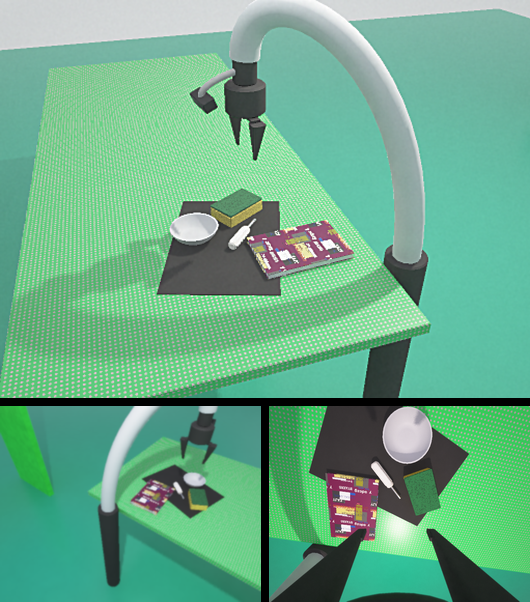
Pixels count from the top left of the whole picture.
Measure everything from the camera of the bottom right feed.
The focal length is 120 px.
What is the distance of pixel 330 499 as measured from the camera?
0.321m

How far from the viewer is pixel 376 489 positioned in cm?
31.3

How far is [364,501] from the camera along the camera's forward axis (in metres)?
0.324

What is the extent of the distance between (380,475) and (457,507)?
0.247m

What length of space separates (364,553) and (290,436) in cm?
124.6

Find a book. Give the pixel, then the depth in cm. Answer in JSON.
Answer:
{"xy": [351, 504], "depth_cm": 32.8}

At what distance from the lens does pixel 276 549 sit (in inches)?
49.34

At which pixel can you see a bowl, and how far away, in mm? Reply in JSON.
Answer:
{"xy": [407, 435], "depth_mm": 275}

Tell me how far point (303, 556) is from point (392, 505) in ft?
1.125

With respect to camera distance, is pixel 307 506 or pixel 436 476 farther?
pixel 307 506

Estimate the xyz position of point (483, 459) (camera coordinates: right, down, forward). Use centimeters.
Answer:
(22.0, -11.7, 30.3)

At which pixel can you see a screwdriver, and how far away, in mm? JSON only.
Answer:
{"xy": [383, 476], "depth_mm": 293}

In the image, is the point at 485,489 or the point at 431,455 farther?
the point at 485,489

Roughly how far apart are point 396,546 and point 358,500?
8.08 inches

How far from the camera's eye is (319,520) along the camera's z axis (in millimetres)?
362

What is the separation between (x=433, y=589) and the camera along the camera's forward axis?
1.538 meters

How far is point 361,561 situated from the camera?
1337 millimetres

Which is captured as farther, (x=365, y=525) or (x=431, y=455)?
(x=365, y=525)

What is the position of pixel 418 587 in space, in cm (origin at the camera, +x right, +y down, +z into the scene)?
(24.5, 110.4, 152.4)

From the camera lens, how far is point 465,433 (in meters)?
0.281

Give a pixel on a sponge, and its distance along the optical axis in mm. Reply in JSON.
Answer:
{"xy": [422, 491], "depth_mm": 295}
